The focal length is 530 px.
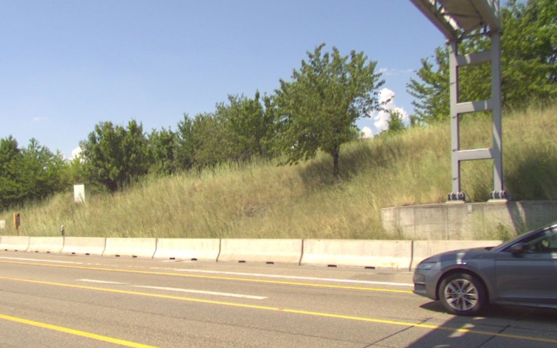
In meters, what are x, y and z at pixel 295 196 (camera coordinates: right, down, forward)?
(0.72, 0.98, 24.04)

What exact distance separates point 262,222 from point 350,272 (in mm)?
7750

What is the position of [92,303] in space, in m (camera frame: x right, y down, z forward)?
(-3.59, 2.43, 9.72)

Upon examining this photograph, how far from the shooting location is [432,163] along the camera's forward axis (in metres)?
19.7

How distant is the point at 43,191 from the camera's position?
6050 centimetres

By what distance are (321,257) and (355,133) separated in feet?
29.4

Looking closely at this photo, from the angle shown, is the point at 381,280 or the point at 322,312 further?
the point at 381,280

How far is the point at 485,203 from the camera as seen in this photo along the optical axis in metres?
18.8

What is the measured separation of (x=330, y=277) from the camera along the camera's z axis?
582 inches

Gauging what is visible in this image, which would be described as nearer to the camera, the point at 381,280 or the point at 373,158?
the point at 381,280

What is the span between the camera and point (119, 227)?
28.0m

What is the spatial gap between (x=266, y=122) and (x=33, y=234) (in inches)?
590

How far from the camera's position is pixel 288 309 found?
9.27 metres

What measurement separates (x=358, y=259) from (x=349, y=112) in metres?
9.30

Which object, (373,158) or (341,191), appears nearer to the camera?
(341,191)

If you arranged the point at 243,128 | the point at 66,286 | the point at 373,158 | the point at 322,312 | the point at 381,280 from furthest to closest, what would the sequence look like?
the point at 243,128 → the point at 373,158 → the point at 381,280 → the point at 66,286 → the point at 322,312

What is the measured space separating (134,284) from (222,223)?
11.5 m

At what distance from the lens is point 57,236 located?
3064 centimetres

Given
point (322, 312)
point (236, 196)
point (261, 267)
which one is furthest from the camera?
point (236, 196)

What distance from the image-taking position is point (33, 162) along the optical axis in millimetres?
59994

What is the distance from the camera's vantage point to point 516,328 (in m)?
7.74

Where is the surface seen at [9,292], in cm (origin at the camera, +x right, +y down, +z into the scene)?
(-640, 271, 1167)

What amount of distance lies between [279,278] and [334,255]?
2783mm
